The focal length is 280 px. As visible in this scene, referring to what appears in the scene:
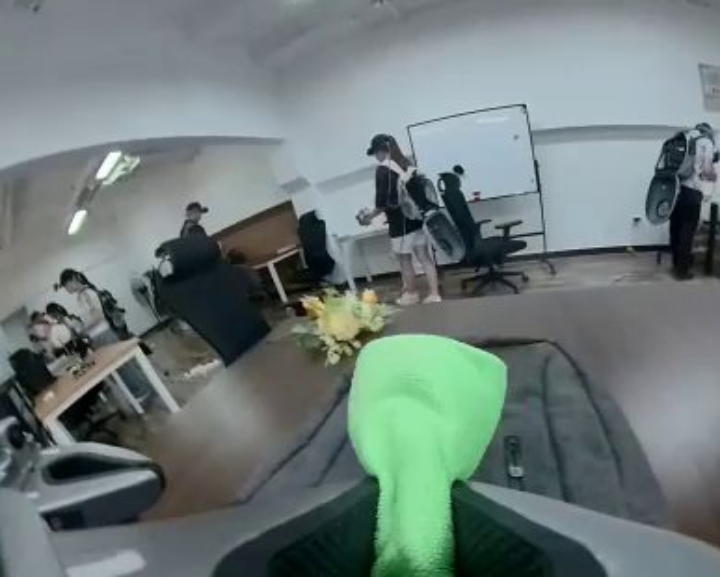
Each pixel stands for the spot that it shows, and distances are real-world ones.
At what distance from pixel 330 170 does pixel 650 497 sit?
384.2cm

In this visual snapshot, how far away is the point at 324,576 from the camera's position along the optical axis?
0.06 m

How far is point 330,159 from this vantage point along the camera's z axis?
348.2cm

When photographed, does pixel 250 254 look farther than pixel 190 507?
Yes

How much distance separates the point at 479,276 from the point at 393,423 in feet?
9.19

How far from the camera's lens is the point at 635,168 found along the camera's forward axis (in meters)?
2.10

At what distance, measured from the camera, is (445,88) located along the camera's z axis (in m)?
2.71

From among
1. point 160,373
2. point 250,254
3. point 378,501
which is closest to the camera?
point 378,501

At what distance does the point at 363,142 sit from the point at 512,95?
1.70 meters

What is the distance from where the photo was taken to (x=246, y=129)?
2922mm

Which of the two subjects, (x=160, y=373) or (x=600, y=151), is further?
(x=160, y=373)

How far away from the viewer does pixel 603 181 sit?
2.32 m

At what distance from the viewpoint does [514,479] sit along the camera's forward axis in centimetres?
15.5

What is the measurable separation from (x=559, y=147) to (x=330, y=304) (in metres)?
3.20

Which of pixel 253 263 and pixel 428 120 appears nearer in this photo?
pixel 428 120

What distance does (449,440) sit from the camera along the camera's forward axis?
88mm

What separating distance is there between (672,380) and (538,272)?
278.3 cm

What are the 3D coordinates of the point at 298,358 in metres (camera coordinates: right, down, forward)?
(-0.133, 0.145, 0.591)

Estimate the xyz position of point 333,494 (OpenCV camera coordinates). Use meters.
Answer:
(-0.011, 0.064, 0.075)

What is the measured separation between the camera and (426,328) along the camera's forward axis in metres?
0.53

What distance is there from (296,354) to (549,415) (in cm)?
52.0

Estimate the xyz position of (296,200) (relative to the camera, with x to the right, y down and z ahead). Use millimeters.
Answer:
(-857, -1187, 3848)

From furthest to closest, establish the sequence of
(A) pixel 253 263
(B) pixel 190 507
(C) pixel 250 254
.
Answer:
1. (C) pixel 250 254
2. (A) pixel 253 263
3. (B) pixel 190 507
